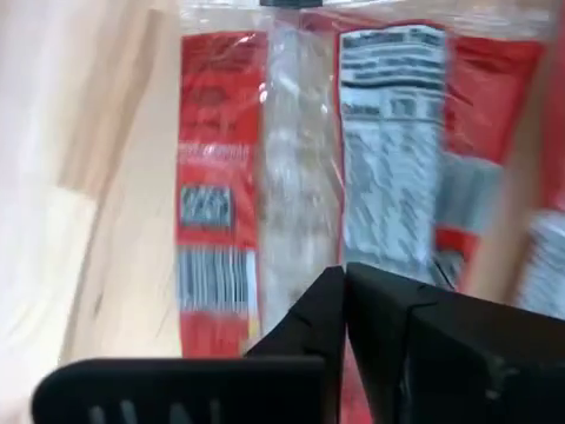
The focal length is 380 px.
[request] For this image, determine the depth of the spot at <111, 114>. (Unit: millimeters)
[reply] About 222 mm.
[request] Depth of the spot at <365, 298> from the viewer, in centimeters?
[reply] 8.4 cm, roughly.
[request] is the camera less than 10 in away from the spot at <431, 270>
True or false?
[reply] true
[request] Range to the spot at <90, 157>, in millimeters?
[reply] Its depth is about 227 mm.
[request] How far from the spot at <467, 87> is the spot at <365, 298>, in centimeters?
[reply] Looks like 10.1 cm.
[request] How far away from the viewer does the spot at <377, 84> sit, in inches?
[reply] The depth is 5.7 in.
